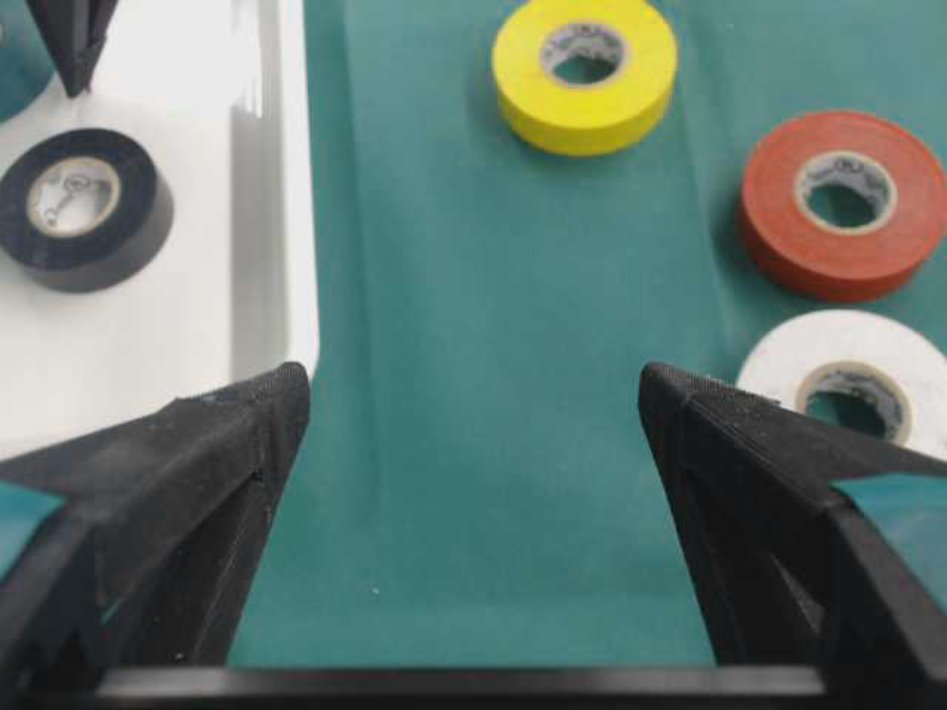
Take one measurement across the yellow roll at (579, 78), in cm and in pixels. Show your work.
True size ~ 7.2 cm
Opposite edges: (494, 78), (673, 78)
Size in pixels = 673 - 494 = 179 px
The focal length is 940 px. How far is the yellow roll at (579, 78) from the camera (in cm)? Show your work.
Distance = focal length * true size / size in pixels = 940 * 7.2 / 179 = 37.8 cm
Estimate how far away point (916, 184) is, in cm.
34.4
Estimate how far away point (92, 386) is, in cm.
35.8
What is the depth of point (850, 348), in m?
0.319
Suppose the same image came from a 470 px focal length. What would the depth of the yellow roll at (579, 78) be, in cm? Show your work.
Distance = focal length * true size / size in pixels = 470 * 7.2 / 179 = 18.9 cm
